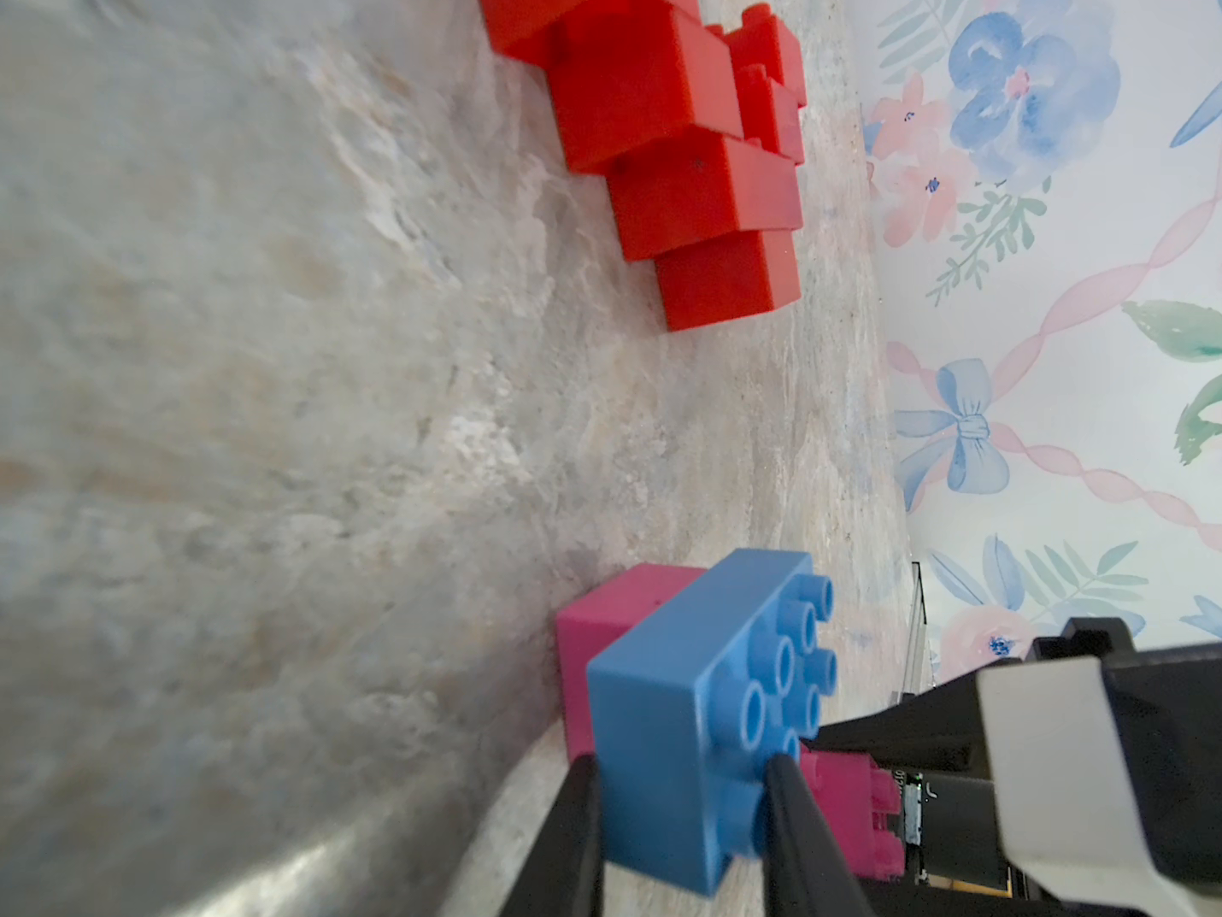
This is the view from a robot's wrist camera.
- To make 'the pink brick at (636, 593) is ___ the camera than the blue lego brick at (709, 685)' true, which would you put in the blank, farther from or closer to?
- farther from
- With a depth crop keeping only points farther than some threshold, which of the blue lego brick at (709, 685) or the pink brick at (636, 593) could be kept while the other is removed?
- the pink brick
